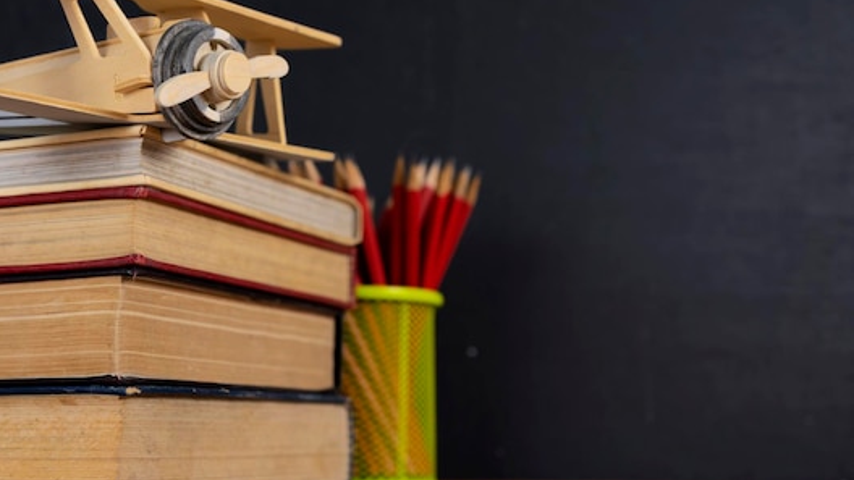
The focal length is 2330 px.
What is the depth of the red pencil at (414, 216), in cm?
104.5
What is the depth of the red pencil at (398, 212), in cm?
105.1
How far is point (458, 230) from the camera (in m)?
1.061
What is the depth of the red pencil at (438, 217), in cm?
105.3
